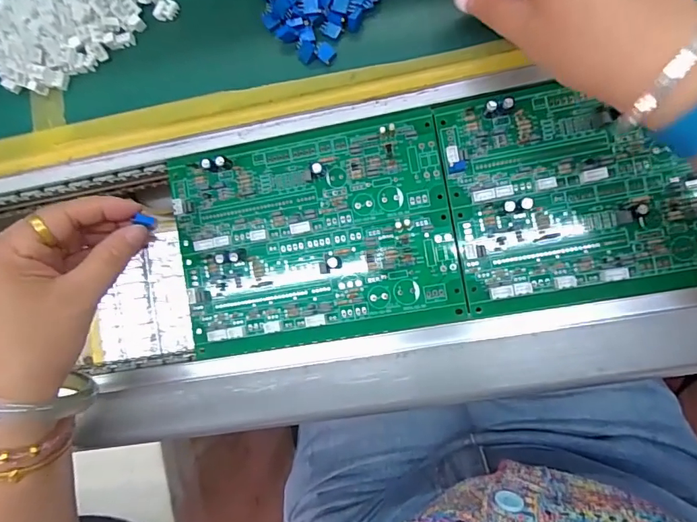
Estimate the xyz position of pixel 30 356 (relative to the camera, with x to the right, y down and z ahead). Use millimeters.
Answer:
(-161, 48, 232)

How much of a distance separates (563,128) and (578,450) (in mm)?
270

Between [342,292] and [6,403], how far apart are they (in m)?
0.191

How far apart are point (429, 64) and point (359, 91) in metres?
0.046

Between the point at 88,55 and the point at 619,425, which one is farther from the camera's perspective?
the point at 619,425

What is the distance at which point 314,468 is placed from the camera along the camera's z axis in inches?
17.91

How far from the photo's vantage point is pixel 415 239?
0.296 meters

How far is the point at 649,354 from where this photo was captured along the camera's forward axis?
0.887ft

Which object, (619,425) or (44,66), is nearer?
(44,66)

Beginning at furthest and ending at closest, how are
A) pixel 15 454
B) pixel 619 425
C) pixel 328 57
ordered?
pixel 619 425 → pixel 328 57 → pixel 15 454

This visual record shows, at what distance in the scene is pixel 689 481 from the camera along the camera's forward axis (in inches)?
15.28

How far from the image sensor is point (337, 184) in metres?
0.303

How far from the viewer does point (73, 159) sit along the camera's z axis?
30.9 centimetres

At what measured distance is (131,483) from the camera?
0.509m

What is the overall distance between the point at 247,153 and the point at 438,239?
13.7cm

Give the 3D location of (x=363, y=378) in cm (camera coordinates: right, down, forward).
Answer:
(0.9, 7.1, 28.3)

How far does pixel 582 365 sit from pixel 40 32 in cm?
39.6

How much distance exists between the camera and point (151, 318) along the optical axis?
1.363ft

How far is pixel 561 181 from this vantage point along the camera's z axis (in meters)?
0.288

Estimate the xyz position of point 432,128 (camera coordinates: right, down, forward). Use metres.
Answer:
(0.053, -0.085, 0.297)

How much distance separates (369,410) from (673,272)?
0.199m

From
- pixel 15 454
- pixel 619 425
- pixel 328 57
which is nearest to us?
pixel 15 454
